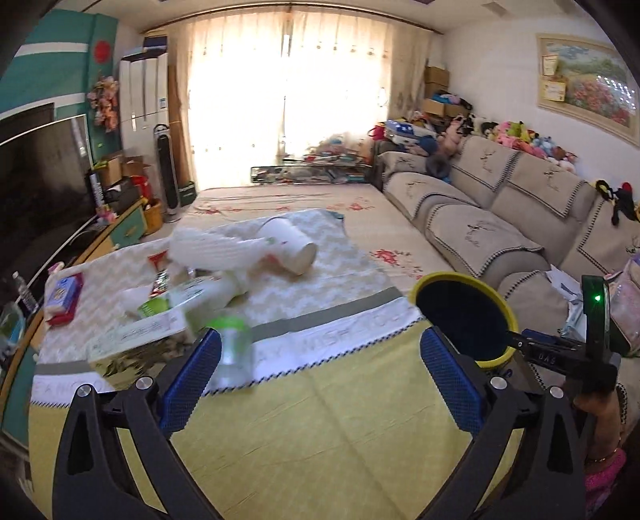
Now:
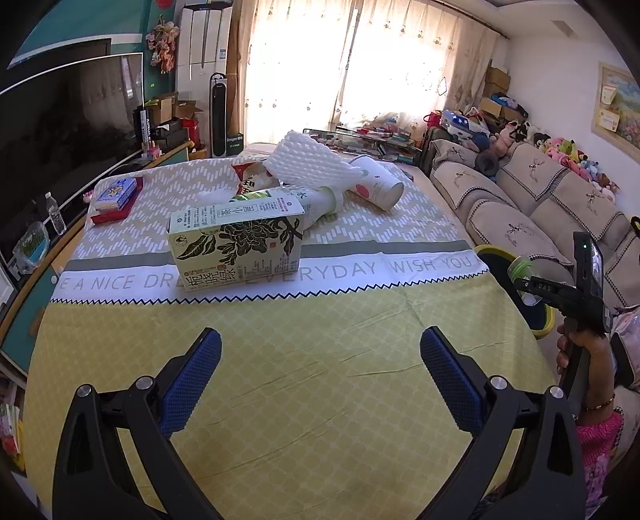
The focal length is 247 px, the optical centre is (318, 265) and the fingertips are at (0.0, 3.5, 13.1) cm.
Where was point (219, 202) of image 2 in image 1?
[132, 310]
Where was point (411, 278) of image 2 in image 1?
[321, 355]
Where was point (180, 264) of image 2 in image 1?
[107, 379]
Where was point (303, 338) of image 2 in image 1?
[213, 435]
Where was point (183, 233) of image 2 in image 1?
[98, 360]
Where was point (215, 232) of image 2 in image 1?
[120, 356]
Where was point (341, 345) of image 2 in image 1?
[246, 439]
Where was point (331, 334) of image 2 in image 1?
[236, 429]
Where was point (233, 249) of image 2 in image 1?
[141, 365]
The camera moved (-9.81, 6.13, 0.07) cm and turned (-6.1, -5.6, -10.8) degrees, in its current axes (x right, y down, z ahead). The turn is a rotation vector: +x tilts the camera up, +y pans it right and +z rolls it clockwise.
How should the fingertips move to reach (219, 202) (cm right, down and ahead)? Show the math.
In image 1: (132, 310)
Lens distortion: too large to triangulate
Depth by eye ≈ 30.5 cm
Right of the camera ≈ -13.3 cm
Down from the camera ≈ -8.4 cm
Offset = (right, down, depth) - fingertips = (-13.3, -8.4, 30.5) - (0.0, 3.5, 13.1) = (-13.3, -11.9, 17.4) cm
Is that point where the fingertips would close? no
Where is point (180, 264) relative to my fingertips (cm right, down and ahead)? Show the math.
In image 1: (107, 379)
Lens distortion: too large to triangulate
Depth by eye ≈ 20.1 cm
Right of the camera ≈ -12.7 cm
Down from the camera ≈ -0.1 cm
Offset = (right, down, depth) - fingertips = (-12.7, -0.1, 20.1) - (0.0, 3.5, 13.1) = (-12.7, -3.6, 7.0) cm
Is that point where the fingertips would close? no
